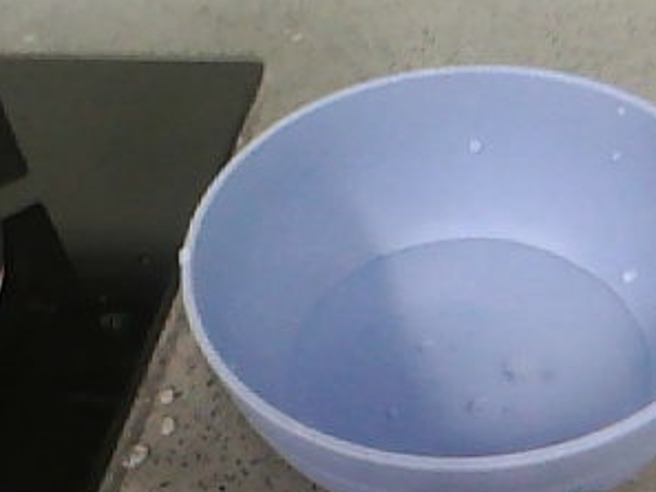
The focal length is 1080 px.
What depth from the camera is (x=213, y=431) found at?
0.339 m

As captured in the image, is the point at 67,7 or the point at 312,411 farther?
the point at 67,7

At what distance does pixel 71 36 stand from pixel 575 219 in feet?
0.942

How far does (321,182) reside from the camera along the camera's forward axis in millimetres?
330

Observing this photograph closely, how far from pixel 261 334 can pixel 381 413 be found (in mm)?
43

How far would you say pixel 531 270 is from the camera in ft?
1.107

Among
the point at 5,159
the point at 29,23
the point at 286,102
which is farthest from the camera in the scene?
the point at 29,23

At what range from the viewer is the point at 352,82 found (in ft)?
1.513

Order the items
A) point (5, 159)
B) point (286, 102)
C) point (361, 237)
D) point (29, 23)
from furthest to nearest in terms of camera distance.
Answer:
point (29, 23) → point (286, 102) → point (5, 159) → point (361, 237)

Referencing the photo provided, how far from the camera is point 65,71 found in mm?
486

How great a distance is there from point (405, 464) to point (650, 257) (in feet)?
0.363

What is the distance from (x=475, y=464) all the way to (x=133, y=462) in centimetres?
13.9

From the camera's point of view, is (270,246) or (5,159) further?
(5,159)

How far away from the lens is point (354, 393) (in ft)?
1.079

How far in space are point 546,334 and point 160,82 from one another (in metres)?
0.221

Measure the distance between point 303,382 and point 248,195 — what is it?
0.198 feet

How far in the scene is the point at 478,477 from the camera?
0.235 meters

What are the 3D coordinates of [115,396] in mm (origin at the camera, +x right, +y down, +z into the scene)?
(-69, 49, 349)

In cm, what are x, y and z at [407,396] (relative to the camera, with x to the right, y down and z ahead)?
(2.4, 4.6, 32.8)

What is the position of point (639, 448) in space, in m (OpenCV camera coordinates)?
(0.071, 0.046, 0.246)

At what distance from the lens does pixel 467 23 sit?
0.481 metres

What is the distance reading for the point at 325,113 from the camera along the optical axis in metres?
0.324

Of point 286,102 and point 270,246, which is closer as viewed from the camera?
point 270,246
